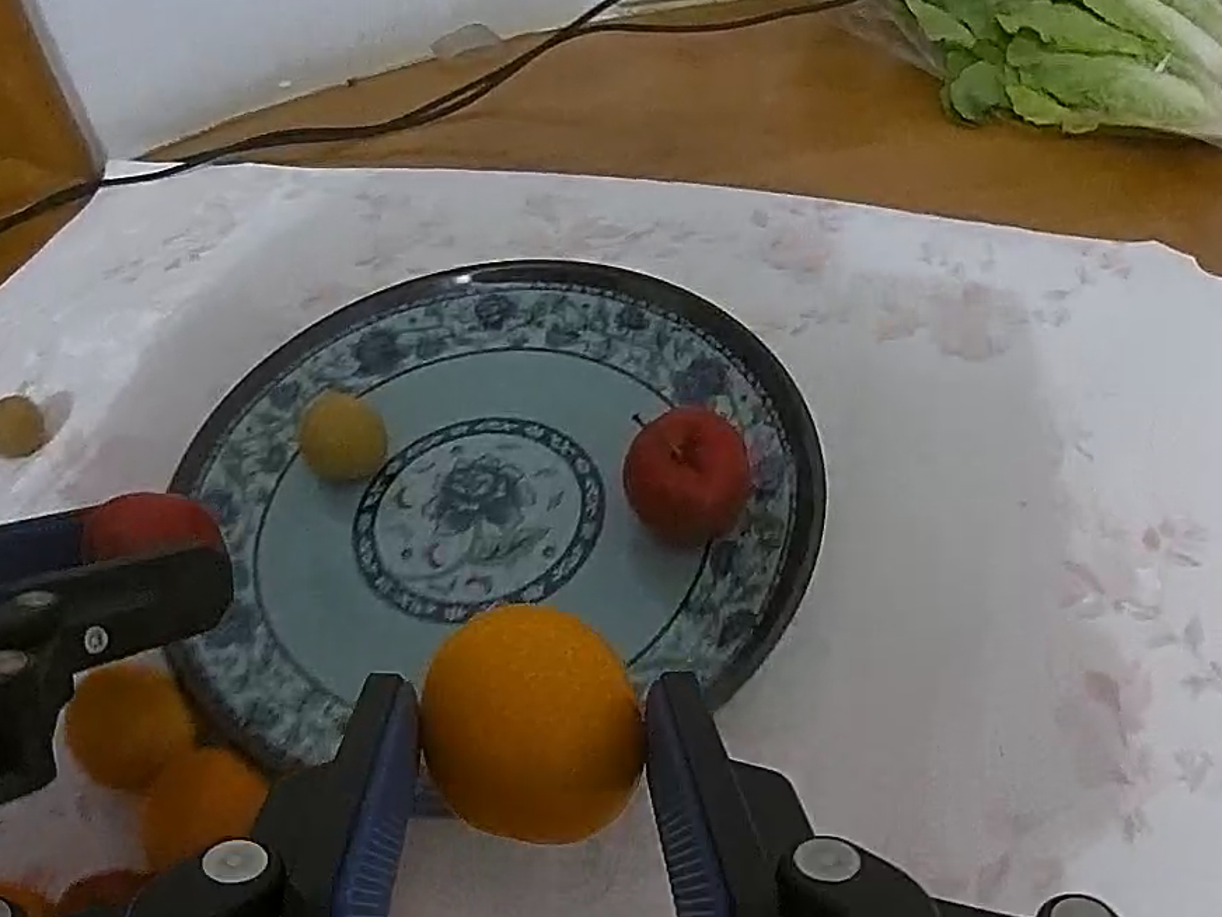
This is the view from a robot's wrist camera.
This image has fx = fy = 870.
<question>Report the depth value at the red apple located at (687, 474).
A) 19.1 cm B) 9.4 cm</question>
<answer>A) 19.1 cm</answer>
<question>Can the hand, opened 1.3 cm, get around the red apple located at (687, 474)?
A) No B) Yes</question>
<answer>A) No</answer>
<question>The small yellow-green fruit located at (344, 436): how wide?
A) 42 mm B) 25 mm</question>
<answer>B) 25 mm</answer>
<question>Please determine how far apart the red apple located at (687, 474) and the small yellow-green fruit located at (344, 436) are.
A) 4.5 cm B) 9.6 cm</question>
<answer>B) 9.6 cm</answer>
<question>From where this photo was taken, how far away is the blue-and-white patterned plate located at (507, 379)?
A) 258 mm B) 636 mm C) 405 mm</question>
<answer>A) 258 mm</answer>
